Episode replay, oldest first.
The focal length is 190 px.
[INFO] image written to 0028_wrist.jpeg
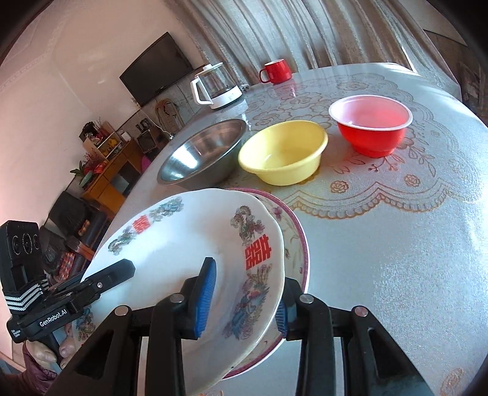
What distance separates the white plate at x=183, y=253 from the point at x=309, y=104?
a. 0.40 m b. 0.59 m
a.

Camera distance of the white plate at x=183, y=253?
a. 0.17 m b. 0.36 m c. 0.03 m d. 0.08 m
a.

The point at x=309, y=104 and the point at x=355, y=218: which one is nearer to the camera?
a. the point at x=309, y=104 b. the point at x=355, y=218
b.

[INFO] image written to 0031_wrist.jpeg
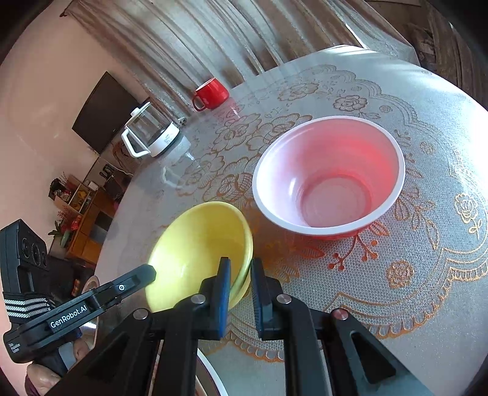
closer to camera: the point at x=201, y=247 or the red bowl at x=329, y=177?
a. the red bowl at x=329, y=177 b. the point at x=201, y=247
a.

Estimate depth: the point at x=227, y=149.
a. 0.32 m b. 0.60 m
a.

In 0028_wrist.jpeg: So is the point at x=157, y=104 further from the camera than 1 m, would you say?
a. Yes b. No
a.

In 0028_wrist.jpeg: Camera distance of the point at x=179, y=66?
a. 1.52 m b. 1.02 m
a.

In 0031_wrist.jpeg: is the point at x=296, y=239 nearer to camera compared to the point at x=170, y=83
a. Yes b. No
a.

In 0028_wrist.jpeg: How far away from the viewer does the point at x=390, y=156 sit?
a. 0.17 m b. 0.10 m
a.

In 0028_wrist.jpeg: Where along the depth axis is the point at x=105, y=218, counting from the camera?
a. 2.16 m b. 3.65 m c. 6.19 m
a.

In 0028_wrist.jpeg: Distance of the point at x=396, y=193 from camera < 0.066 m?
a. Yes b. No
b.

